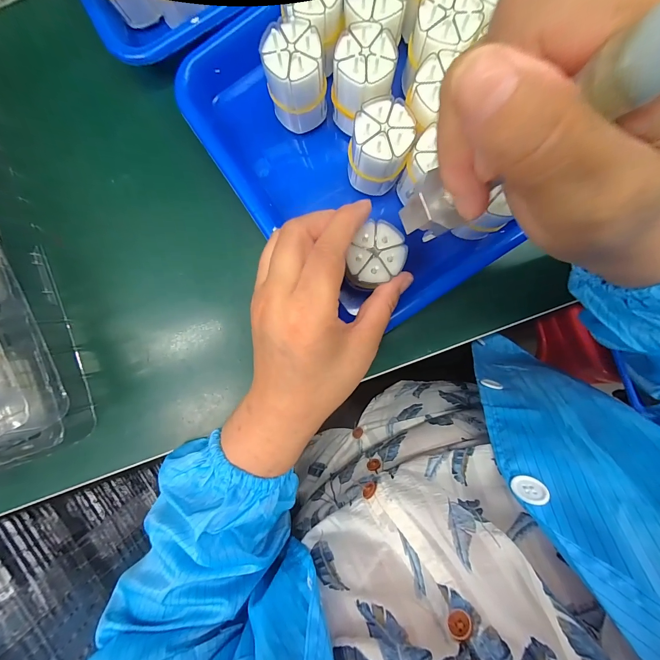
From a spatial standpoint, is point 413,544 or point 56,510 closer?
point 413,544

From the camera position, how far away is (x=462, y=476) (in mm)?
224

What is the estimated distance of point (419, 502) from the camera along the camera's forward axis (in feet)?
0.665

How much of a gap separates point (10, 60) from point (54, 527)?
60.2 cm

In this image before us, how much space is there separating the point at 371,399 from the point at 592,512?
8.98 inches

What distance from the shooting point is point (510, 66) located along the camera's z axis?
3.16 inches

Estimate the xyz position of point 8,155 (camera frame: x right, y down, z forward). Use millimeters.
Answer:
(-270, -146, 270)

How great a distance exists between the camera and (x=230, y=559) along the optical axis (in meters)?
0.209

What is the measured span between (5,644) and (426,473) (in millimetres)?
549

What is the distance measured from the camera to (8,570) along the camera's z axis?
0.422 metres

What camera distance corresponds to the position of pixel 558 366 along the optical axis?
1.983ft

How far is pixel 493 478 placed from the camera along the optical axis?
21.4 centimetres

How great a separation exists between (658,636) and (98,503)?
73.0 cm

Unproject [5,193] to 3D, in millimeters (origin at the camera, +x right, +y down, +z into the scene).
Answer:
(-264, -111, 263)

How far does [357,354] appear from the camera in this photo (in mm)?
194

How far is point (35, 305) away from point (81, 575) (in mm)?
482

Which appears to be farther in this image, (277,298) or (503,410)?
(503,410)

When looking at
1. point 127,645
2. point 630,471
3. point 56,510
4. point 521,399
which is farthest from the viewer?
point 56,510

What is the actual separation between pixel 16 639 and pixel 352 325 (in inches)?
22.95

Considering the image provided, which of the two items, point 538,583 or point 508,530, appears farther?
point 508,530

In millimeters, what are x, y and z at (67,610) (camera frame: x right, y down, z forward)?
(-365, 391, 453)

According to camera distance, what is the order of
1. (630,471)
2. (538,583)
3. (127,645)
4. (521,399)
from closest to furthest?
(538,583)
(630,471)
(127,645)
(521,399)

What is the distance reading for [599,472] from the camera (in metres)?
0.189
